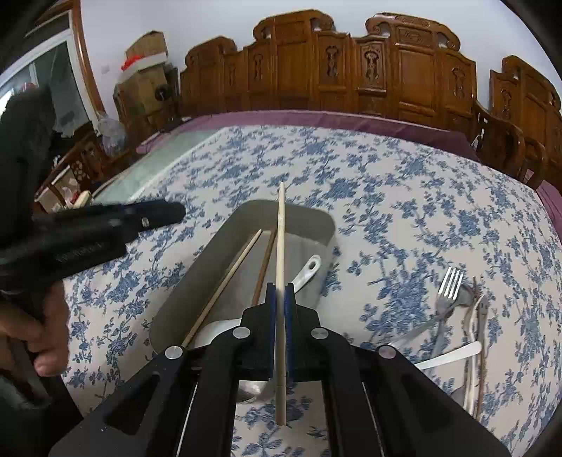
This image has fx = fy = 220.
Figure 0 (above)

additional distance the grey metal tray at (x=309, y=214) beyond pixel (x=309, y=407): 99mm.
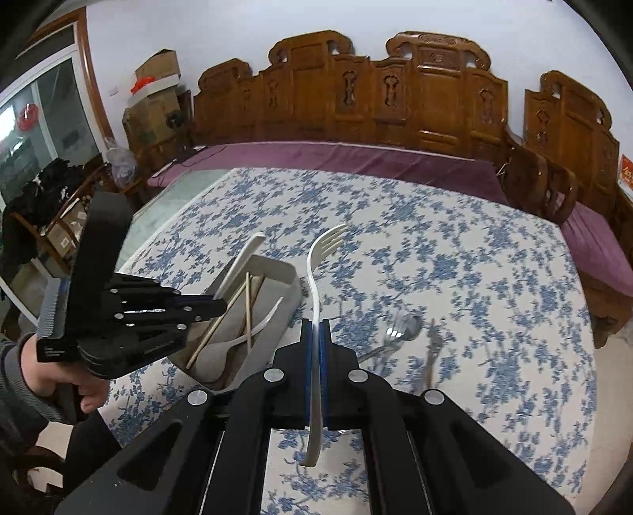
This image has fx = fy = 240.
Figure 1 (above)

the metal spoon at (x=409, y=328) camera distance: 317mm.
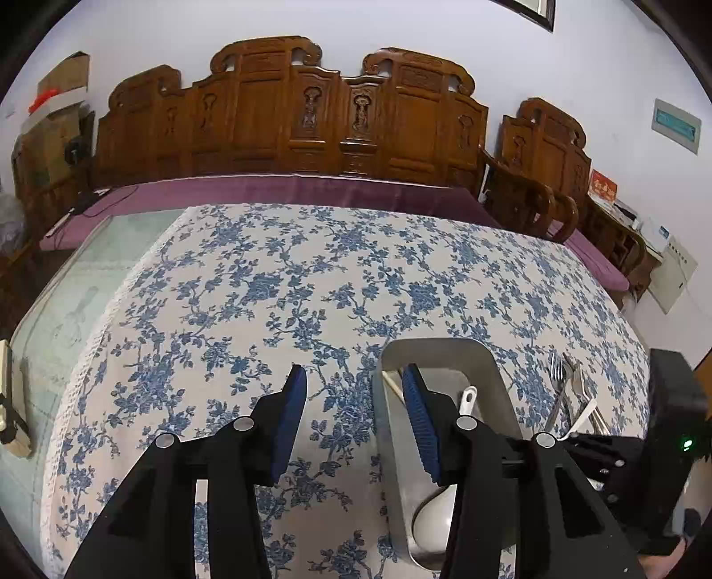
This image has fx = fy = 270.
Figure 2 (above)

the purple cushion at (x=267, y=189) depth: 909mm.
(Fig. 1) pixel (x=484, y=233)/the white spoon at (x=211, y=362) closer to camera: The white spoon at (x=211, y=362).
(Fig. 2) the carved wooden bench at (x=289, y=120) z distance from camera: 976mm.
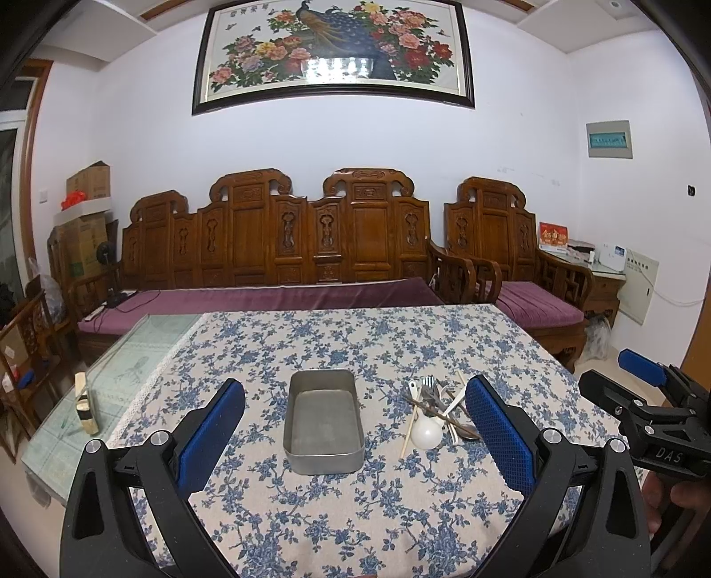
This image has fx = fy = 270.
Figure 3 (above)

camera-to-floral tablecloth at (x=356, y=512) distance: 298mm.
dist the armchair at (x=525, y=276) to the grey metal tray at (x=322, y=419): 1685mm.
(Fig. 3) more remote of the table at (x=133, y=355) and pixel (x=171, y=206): Pixel (x=171, y=206).
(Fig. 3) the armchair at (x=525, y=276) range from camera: 1581mm.
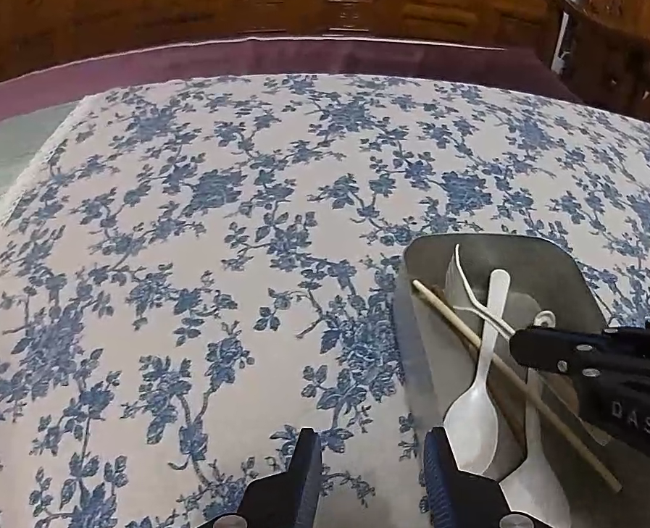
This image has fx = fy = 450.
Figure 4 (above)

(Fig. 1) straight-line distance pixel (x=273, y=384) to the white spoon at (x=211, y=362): 289mm.
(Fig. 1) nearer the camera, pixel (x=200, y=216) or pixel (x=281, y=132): Pixel (x=200, y=216).
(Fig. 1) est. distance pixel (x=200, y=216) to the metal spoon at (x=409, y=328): 577mm.
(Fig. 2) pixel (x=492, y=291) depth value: 428mm.
